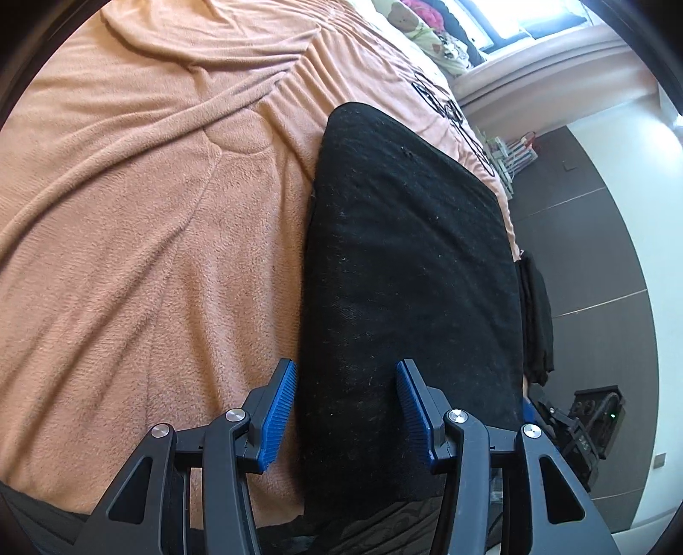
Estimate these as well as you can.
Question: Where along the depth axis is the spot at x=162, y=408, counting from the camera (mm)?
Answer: 78

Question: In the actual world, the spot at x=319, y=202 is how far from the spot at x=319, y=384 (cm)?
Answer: 9.1

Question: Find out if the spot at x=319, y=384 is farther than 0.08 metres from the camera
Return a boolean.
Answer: true

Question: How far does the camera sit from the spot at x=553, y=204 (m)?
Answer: 1.198

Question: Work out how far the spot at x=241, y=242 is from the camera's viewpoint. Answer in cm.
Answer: 12.1

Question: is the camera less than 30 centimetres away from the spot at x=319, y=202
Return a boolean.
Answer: true

